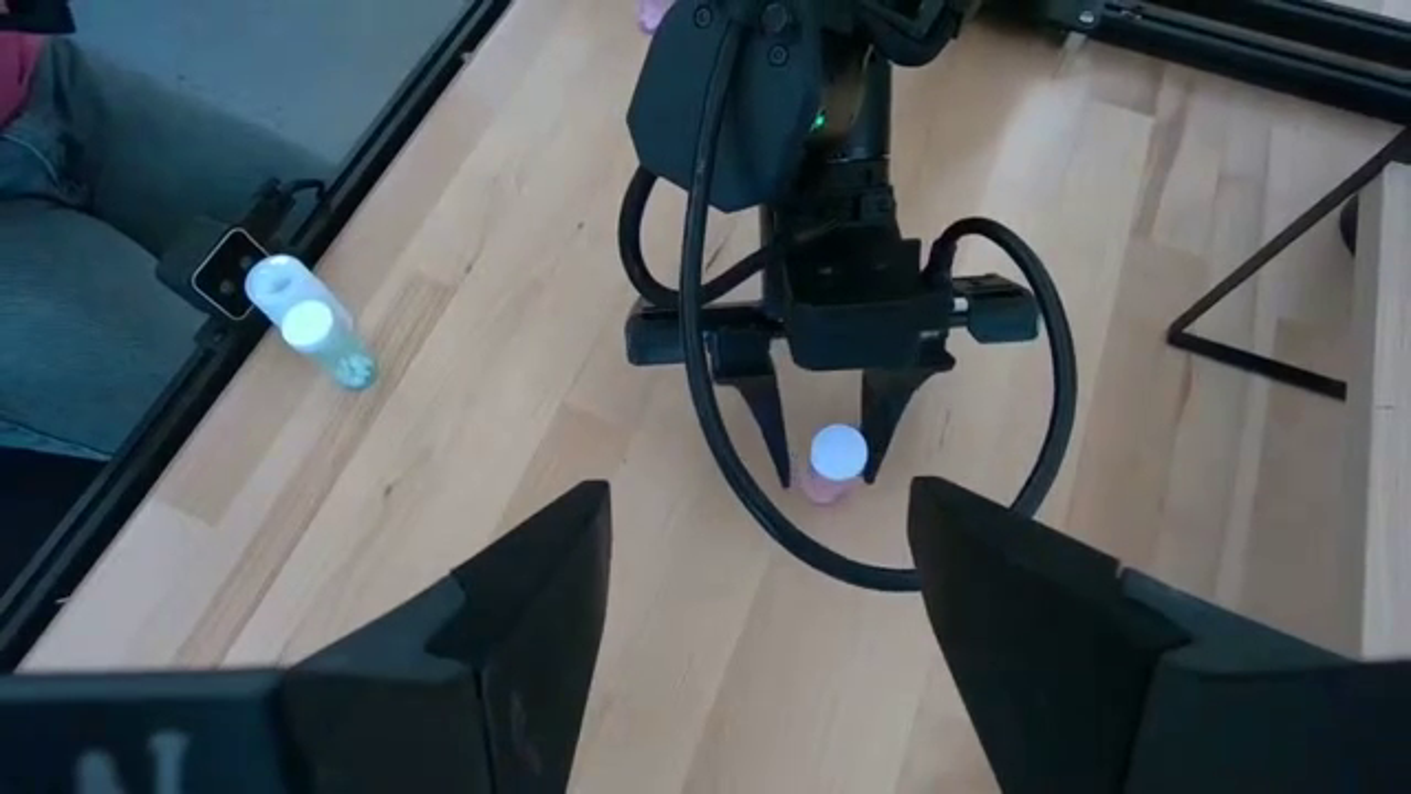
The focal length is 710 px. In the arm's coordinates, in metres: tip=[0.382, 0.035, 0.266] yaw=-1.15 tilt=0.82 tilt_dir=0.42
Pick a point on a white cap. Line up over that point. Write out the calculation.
White cap: at (841, 444)
Going straight down, the gripper lands at: (731, 668)
Error right in the image ≈ 0.052 m
Error up in the image ≈ 0.095 m
Image right, in the arm's axes = (cos(yaw), sin(yaw)) = (cos(-1.15), sin(-1.15)) = (0.408, -0.913)
Image up, in the arm's axes = (-sin(yaw), cos(yaw)) = (0.913, 0.408)
Move = error right * image right + error up * image up = 0.052 * (0.408, -0.913) + 0.095 * (0.913, 0.408) = (0.108, -0.009) m
Target = tip + move = (0.382, 0.035) + (0.108, -0.009) = (0.490, 0.026) m
Distance to move = sqrt(0.108^2 + (-0.009)^2) = 0.108 m
Lined up before the move (within 0.02 m)? 0.108 >= 0.02, so no
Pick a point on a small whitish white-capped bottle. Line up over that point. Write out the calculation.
Small whitish white-capped bottle: at (287, 290)
Going straight down, the gripper lands at: (731, 668)
Error right in the image ≈ -0.234 m
Error up in the image ≈ 0.182 m
Image right, in the arm's axes = (cos(yaw), sin(yaw)) = (cos(-1.15), sin(-1.15)) = (0.408, -0.913)
Image up, in the arm's axes = (-sin(yaw), cos(yaw)) = (0.913, 0.408)
Move = error right * image right + error up * image up = -0.234 * (0.408, -0.913) + 0.182 * (0.913, 0.408) = (0.071, 0.288) m
Target = tip + move = (0.382, 0.035) + (0.071, 0.288) = (0.453, 0.323) m
Distance to move = sqrt(0.071^2 + 0.288^2) = 0.297 m
Lined up before the move (within 0.02 m)? 0.297 >= 0.02, so no
